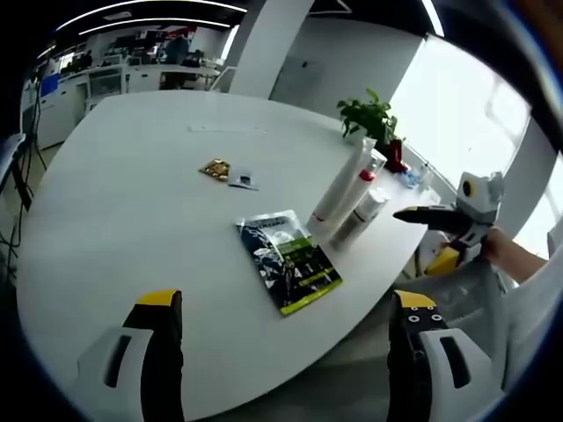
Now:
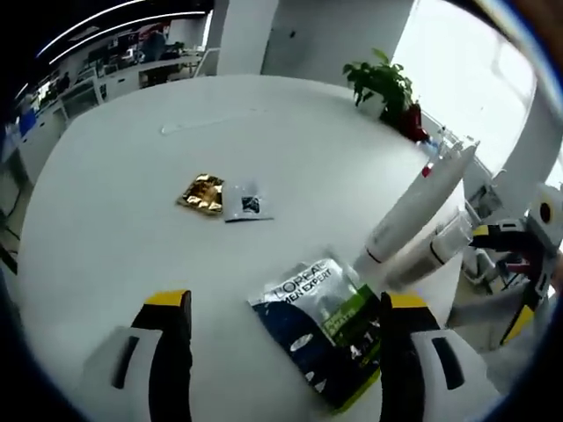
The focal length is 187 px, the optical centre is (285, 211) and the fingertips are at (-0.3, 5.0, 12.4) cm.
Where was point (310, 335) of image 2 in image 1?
[268, 249]
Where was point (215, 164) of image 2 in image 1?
[226, 156]
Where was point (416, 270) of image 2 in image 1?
[346, 227]
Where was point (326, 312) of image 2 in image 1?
[280, 240]
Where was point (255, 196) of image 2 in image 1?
[249, 177]
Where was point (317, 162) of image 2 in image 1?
[295, 168]
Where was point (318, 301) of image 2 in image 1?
[276, 233]
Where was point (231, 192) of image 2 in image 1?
[235, 171]
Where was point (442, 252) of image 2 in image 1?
[362, 213]
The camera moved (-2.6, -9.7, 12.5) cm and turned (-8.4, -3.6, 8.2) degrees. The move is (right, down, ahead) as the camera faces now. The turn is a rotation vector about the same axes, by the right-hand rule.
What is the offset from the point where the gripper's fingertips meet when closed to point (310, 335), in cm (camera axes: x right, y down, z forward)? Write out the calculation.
In image 1: (268, 249)
Lens distortion: too large to triangulate
Depth ≈ 14.4 cm
Right of the camera ≈ 2.4 cm
Down from the camera ≈ 11.5 cm
Offset = (right, down, depth) − fingertips = (2.4, 11.5, 14.4) − (-0.3, 5.0, 12.4) = (2.7, 6.5, 2.0) cm
Would the fingertips close on that exact spot? no
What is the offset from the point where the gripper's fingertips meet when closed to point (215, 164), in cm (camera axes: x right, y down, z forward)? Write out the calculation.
In image 1: (226, 156)
Lens distortion: too large to triangulate
Depth ≈ 27.2 cm
Right of the camera ≈ -10.9 cm
Down from the camera ≈ -7.3 cm
Offset = (right, down, depth) − fingertips = (-10.9, -7.3, 27.2) − (-0.3, 5.0, 12.4) = (-10.6, -12.3, 14.8) cm
Would the fingertips close on that exact spot? no
